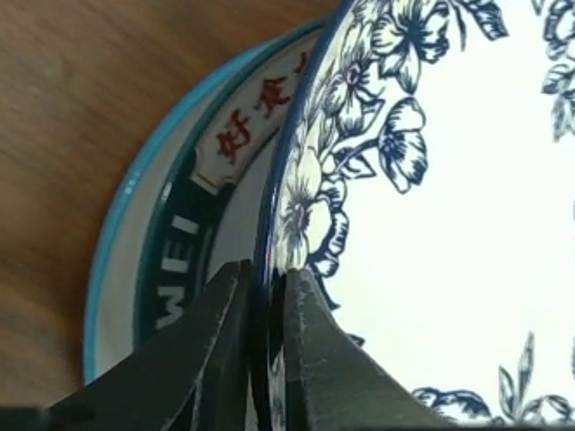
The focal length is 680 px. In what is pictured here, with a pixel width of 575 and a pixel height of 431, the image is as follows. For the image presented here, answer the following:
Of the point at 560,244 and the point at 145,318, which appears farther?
the point at 560,244

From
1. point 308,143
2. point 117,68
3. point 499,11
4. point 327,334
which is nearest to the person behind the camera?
point 327,334

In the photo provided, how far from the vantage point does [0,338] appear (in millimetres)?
214

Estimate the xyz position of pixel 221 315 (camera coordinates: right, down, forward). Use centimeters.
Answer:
(-1.0, 1.6, 11.0)

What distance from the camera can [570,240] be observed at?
24.6cm

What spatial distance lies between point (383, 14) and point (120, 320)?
11.2 cm

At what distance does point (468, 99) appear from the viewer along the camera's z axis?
207 mm

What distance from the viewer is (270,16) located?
0.246 meters

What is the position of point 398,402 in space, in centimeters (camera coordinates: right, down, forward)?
(1.3, 2.1, 7.8)

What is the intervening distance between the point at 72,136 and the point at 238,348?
0.132 metres

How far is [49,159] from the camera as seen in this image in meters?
0.217

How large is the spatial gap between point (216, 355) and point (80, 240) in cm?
13.9

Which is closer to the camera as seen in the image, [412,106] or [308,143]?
[308,143]

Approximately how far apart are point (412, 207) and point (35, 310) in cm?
12.2

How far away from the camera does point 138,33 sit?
22.6 centimetres

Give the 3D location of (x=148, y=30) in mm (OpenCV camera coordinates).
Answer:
(-47, -63, 228)

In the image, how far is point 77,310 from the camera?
224 millimetres

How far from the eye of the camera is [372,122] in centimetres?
17.7

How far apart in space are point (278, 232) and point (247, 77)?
65mm

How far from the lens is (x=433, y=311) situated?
21.0cm

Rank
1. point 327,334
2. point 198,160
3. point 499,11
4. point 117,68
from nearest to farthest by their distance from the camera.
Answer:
1. point 327,334
2. point 198,160
3. point 499,11
4. point 117,68

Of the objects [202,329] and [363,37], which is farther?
[363,37]

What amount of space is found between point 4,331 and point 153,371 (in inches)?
5.69
